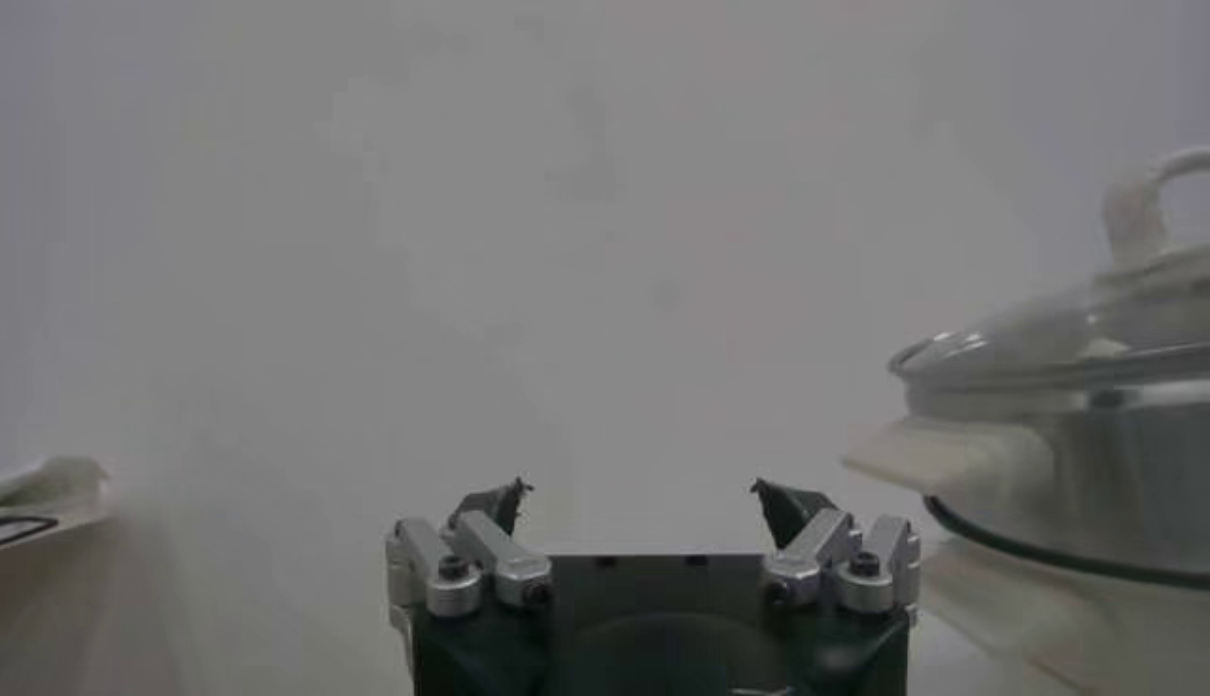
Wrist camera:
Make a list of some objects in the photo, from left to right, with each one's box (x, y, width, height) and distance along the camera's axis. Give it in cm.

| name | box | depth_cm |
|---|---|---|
| white plastic object | [843, 416, 212, 80] | 24.4 |
| silver steamer pot | [847, 148, 363, 440] | 20.9 |

